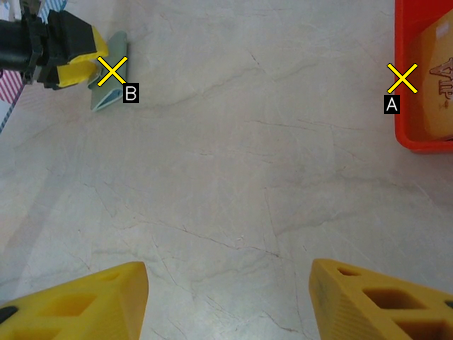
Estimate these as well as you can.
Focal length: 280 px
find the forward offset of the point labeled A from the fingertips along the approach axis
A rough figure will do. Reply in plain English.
The point labeled A is 12 centimeters ahead.
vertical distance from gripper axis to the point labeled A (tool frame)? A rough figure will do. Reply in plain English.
Jog 5 centimeters up.
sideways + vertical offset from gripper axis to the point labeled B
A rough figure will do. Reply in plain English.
Shift it 16 centimeters left and 3 centimeters up.
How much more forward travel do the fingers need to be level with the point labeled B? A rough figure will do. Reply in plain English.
About 35 centimeters, forward only.
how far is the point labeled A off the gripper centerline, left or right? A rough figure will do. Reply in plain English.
Approximately 12 centimeters right.
